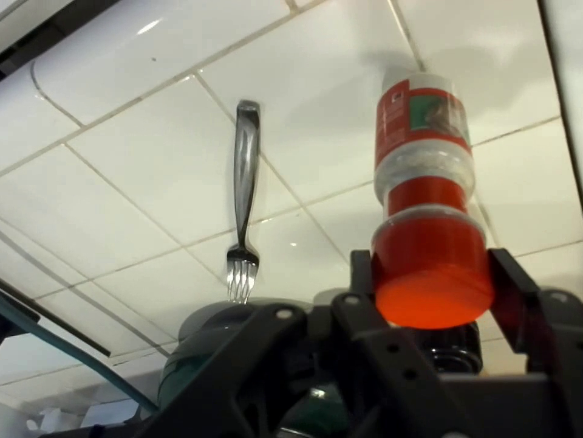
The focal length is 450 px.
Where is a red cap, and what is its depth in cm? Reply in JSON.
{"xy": [436, 261], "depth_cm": 14.5}
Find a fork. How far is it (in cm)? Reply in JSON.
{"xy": [246, 170], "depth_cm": 28.4}
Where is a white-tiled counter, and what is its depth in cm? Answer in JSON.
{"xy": [160, 152], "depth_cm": 28.7}
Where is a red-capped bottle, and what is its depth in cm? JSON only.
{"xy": [424, 158], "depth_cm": 17.8}
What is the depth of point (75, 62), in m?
0.244
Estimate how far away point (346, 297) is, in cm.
12.5
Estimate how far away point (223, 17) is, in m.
0.221
